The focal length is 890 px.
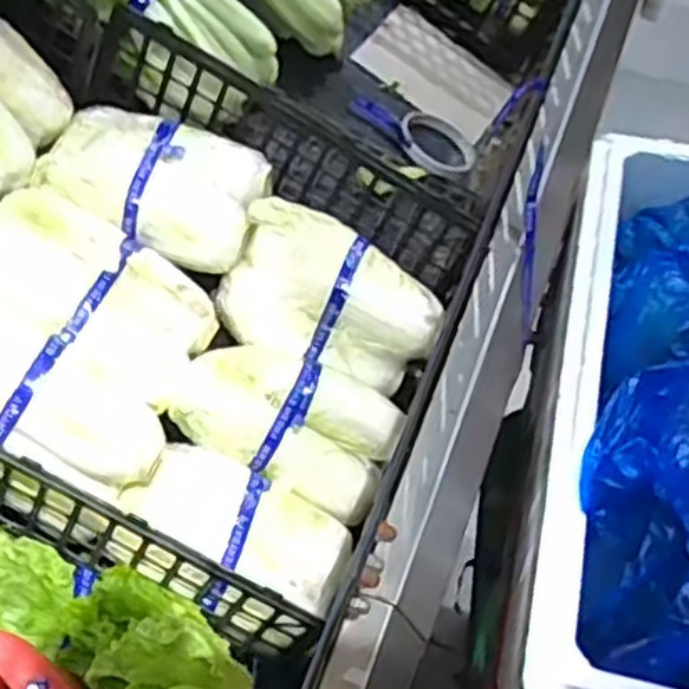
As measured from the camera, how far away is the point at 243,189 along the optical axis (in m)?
0.745

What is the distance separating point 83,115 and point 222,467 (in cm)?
32.5

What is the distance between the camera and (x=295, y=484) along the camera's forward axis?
0.654 meters

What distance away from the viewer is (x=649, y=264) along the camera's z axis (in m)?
0.849

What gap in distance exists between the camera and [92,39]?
75.1 cm

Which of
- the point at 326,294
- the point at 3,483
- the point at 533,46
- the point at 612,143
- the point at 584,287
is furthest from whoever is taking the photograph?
the point at 533,46

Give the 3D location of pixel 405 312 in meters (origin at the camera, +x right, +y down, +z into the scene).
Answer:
(0.046, -0.022, 0.705)

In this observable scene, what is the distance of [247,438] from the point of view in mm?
642

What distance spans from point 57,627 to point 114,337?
223 millimetres

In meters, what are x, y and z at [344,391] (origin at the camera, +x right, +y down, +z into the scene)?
(-0.001, 0.037, 0.666)

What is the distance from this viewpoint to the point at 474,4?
41.08 inches

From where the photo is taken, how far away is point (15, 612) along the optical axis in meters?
0.470

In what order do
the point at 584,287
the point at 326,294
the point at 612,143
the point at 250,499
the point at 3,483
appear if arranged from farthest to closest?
1. the point at 612,143
2. the point at 584,287
3. the point at 326,294
4. the point at 250,499
5. the point at 3,483

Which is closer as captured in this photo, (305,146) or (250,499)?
(250,499)

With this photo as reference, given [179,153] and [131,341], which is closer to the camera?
[131,341]

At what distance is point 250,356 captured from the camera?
0.677m

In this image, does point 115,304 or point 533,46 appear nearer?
point 115,304

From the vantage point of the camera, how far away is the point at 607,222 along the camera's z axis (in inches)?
35.37

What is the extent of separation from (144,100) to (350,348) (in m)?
0.288

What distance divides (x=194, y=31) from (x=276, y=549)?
1.450ft

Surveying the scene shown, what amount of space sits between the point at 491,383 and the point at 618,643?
0.872 ft

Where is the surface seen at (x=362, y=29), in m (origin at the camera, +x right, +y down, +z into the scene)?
(0.016, -0.333, 1.025)

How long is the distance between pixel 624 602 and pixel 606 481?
0.107m
